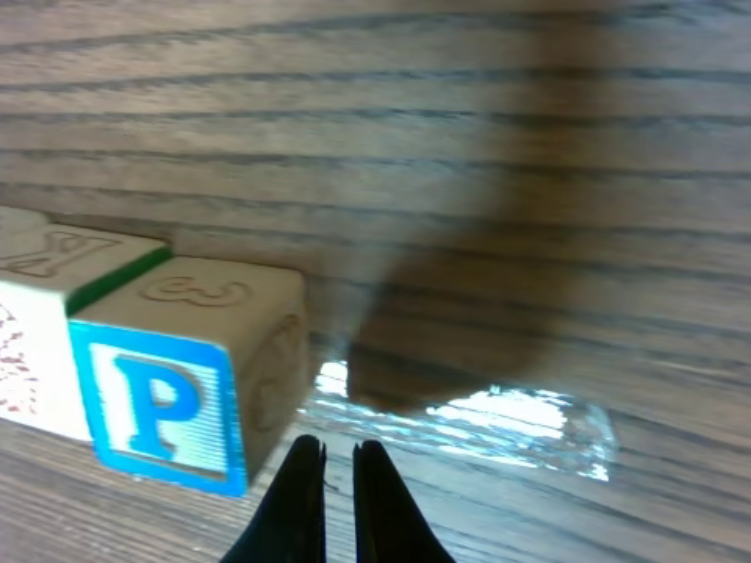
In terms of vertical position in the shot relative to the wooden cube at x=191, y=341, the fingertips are further down.
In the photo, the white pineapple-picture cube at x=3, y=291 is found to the left of the gripper.
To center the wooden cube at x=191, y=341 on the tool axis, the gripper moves 0.024 m to the left and 0.032 m up.
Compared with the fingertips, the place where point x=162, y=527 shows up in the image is lower.
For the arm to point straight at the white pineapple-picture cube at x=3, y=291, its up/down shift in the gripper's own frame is 0.035 m up.
